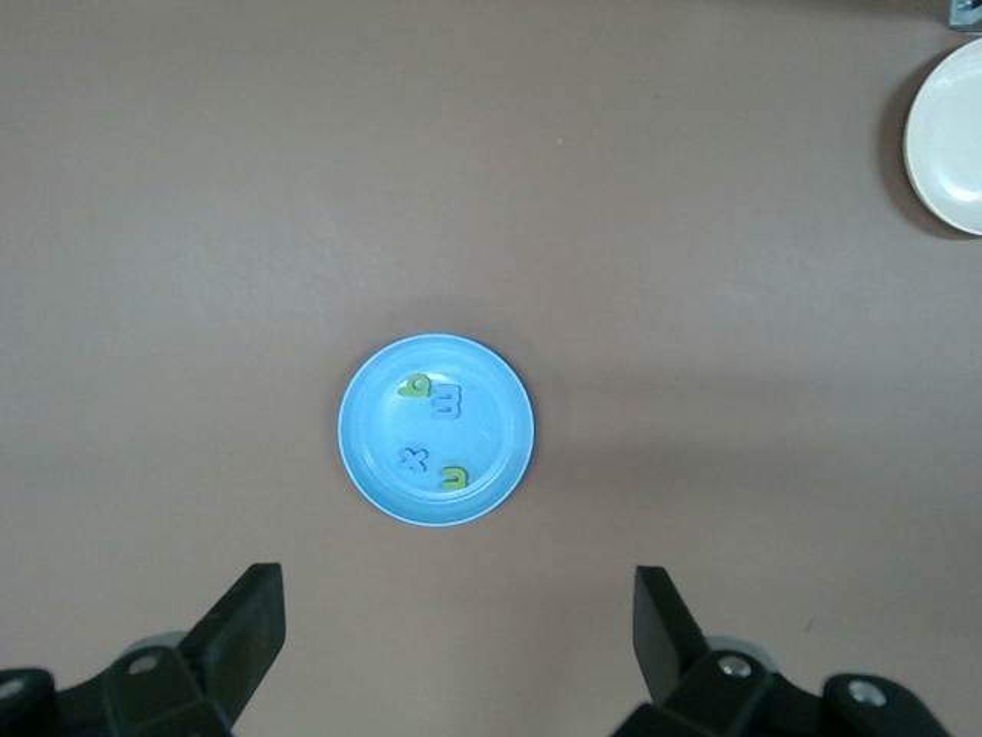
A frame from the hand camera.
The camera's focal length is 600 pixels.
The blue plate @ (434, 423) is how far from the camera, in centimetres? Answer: 62.8
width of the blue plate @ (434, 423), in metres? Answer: 0.200
